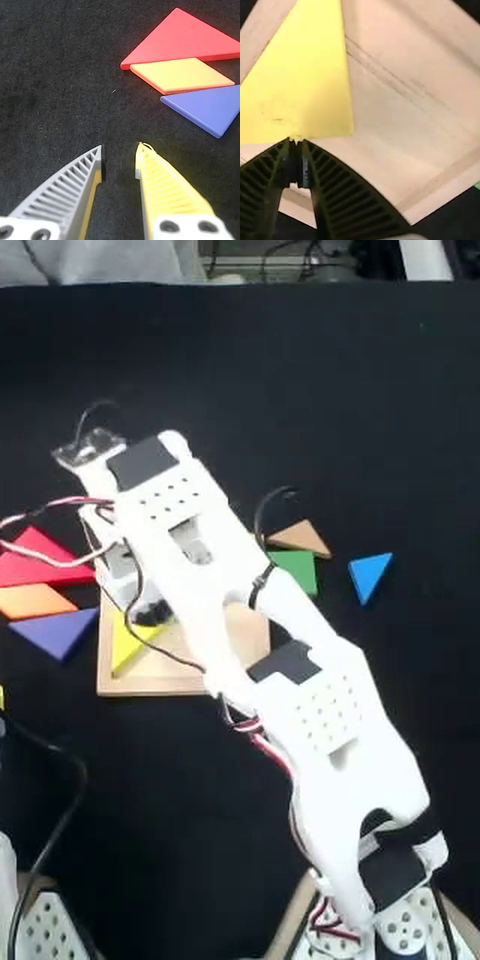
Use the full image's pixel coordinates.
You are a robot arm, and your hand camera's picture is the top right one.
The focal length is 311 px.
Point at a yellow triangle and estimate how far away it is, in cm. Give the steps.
Pixel: (298, 82)
Opposite edges: (265, 48), (351, 106)
Size in the image = √((351 − 265)² + (106 − 48)²) = 104 px
Real size ≈ 4.3 cm
Distance from the camera = focal length × real size / size in the image = 311 × 4.3 / 104 = 12.9 cm
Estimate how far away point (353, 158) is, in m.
0.152
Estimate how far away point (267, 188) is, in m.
0.099
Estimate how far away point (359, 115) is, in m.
0.138
